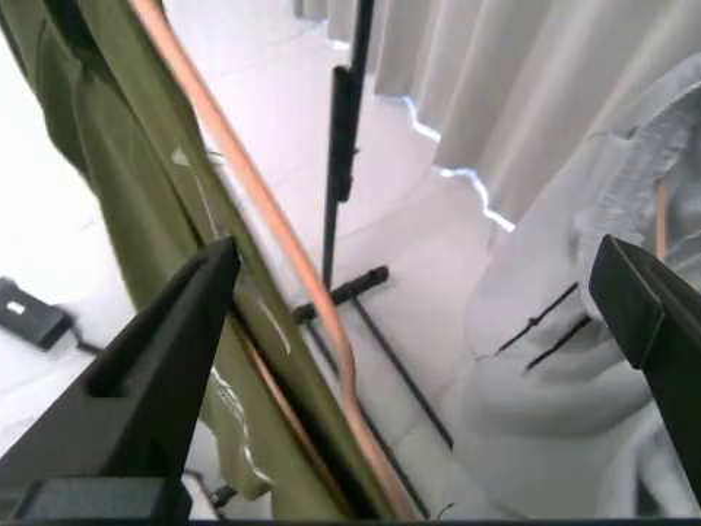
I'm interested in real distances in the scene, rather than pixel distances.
### Distance of pixel (438, 202) relative to pixel (615, 186)?
My estimate is 118 cm.

### In terms of depth, which comes first from the camera: pixel (113, 304) or pixel (466, 181)?
Pixel (113, 304), it seems.

### camera to pixel (319, 41) distance pls
Roughly 191 cm from the viewpoint.

